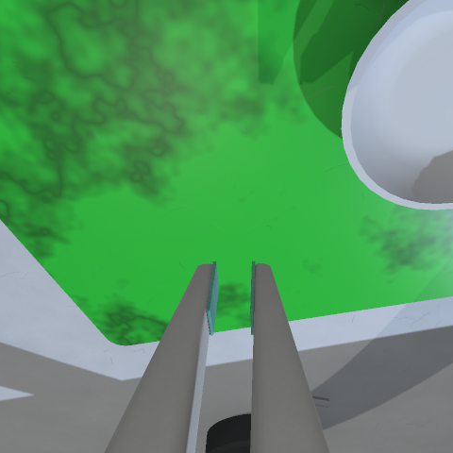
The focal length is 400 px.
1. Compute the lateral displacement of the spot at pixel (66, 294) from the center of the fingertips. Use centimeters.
10.0 cm left
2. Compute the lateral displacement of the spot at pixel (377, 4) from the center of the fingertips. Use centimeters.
4.3 cm right
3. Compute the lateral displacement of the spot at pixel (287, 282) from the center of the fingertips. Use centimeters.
1.9 cm right
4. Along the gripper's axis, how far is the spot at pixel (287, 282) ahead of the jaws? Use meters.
approximately 0.070 m
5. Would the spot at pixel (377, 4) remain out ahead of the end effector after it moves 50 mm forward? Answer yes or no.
yes
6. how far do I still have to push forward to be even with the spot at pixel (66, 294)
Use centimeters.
approximately 7.2 cm
